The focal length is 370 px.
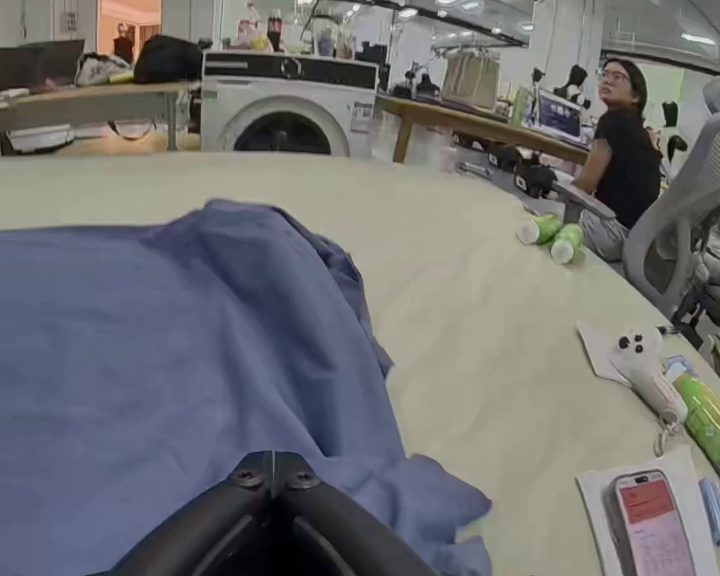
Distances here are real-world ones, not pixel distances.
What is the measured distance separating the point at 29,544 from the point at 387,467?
8.22 inches

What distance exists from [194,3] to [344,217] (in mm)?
6092

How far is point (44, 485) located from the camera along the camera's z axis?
0.442 ft

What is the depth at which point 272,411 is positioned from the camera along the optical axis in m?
0.225

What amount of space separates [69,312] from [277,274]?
7.32 inches

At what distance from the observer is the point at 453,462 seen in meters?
0.231

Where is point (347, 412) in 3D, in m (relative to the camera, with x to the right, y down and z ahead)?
(-0.006, 0.080, 0.232)

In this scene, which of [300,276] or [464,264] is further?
[464,264]

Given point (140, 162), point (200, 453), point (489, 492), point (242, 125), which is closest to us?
point (200, 453)

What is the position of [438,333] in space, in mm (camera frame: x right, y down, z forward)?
(75, 42, 349)

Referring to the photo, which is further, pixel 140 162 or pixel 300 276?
pixel 140 162

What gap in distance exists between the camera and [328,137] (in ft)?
4.034

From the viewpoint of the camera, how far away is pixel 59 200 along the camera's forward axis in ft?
1.481

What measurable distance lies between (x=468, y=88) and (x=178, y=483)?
1446 mm

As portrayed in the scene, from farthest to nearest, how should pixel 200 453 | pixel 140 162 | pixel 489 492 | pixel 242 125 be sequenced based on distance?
pixel 242 125, pixel 140 162, pixel 489 492, pixel 200 453

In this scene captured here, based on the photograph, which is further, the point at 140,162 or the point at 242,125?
the point at 242,125

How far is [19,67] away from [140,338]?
1.331 meters

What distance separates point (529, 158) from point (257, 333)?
4470mm

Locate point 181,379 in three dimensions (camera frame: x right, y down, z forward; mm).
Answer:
(-123, 65, 234)

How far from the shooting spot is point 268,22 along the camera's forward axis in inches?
51.94

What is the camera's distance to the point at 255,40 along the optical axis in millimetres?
1118

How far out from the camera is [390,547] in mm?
65

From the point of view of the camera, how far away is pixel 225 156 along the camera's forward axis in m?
0.824
